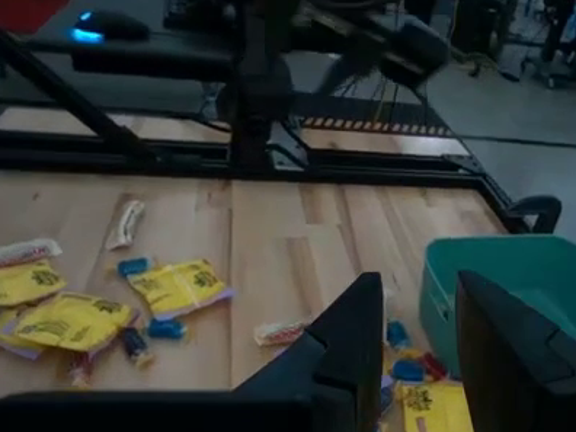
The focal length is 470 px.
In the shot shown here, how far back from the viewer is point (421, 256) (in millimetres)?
578

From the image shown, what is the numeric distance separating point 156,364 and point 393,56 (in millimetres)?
325

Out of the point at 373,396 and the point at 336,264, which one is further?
the point at 336,264

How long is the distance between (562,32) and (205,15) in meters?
4.420

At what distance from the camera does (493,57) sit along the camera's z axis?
4.385 metres

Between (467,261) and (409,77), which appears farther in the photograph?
(467,261)

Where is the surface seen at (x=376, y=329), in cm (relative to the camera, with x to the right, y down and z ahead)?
(1.5, 1.9, 8.0)

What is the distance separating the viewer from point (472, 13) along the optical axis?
4.336 m

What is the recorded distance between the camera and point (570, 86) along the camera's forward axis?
4243 millimetres

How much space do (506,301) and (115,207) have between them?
581mm

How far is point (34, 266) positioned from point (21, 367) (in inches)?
4.22

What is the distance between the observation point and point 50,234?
1.825ft

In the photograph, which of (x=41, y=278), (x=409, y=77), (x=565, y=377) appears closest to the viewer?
(x=565, y=377)

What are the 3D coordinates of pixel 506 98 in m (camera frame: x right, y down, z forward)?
(1.819, -0.984, 3.704)

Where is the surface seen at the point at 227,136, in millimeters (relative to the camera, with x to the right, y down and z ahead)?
(-92, -127, 772)

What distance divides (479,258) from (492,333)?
1.531 feet

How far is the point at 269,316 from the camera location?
482 millimetres

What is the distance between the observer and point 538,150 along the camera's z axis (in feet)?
9.654

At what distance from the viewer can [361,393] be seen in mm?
68

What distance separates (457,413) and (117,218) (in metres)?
0.429

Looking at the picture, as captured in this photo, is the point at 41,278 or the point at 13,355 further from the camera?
the point at 41,278

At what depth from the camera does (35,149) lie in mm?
673

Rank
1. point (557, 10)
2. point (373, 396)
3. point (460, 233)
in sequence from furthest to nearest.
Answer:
point (557, 10)
point (460, 233)
point (373, 396)
